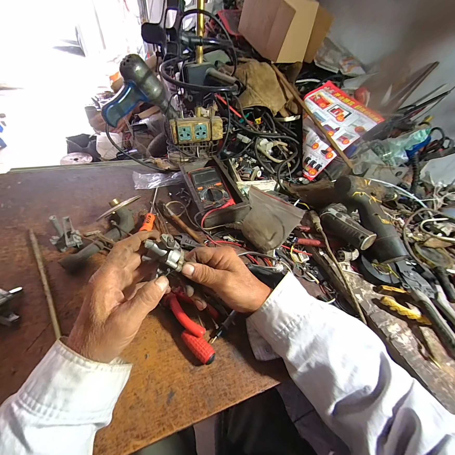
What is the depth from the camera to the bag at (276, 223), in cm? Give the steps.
Edge pixels: (248, 191), (302, 218)
True size parallel to the image plane: about 11.7 cm
Size in pixels = sqrt((302 - 248)^2 + (218 - 191)^2) = 60 px
Focal length: about 210 px
Distance = focal length * true size / size in pixels = 210 * 11.7 / 60 = 41.0 cm
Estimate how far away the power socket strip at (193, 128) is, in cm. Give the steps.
Edge pixels: (170, 132), (223, 128)
True size parallel to the image plane: about 13.9 cm
Size in pixels = sqrt((223 - 170)^2 + (132 - 128)^2) = 53 px
Distance = focal length * true size / size in pixels = 210 * 13.9 / 53 = 55.1 cm
